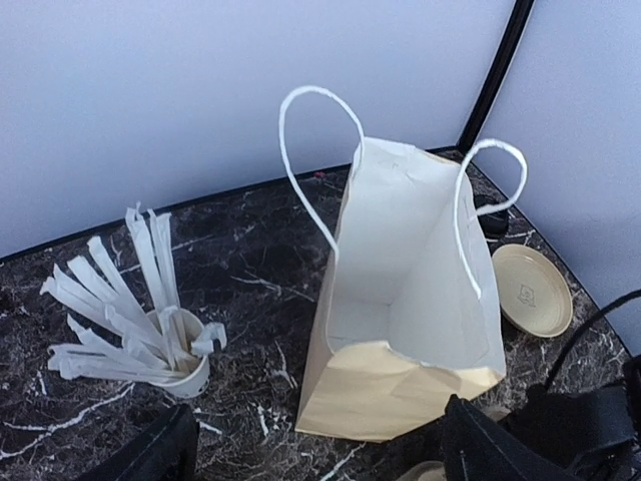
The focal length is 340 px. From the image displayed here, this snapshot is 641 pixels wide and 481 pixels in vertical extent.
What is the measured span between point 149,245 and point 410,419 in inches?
10.85

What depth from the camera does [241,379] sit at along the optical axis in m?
0.41

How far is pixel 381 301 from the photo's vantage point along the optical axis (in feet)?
1.63

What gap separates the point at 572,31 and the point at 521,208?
0.46 m

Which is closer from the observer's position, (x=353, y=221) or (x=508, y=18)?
(x=353, y=221)

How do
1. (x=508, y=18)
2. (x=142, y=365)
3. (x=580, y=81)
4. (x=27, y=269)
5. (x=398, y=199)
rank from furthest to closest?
1. (x=508, y=18)
2. (x=580, y=81)
3. (x=27, y=269)
4. (x=398, y=199)
5. (x=142, y=365)

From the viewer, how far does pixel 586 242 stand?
0.61m

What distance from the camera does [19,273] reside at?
1.468 feet

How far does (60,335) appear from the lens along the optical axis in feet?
1.32

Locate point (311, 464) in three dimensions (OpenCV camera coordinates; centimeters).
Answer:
(0.0, 26.5, 35.2)

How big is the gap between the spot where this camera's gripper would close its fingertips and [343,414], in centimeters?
20.5

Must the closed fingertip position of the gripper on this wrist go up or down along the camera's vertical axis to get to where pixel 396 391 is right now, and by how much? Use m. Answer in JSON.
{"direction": "down", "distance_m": 0.052}

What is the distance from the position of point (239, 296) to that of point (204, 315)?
0.06 metres

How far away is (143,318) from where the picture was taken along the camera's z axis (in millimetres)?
302

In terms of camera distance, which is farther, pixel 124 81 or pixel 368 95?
pixel 368 95

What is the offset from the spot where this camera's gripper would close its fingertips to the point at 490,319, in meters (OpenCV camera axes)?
(0.116, -0.003, 0.111)

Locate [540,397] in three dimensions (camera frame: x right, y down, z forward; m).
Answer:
(0.146, 0.099, 0.171)

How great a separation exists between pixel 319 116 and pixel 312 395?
0.51 metres

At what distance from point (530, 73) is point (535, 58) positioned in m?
0.04

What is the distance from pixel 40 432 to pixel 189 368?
0.26m

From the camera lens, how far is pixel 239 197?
2.015ft

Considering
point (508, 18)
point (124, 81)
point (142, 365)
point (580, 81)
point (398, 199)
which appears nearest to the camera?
point (142, 365)

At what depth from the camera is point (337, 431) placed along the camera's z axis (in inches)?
13.12

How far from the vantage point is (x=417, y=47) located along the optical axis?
0.58m

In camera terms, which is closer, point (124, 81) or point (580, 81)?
point (124, 81)

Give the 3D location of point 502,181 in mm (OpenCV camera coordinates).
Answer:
(502, -158, 803)

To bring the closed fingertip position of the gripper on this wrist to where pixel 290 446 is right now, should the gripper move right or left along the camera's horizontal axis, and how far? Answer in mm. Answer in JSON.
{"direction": "left", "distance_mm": 28}
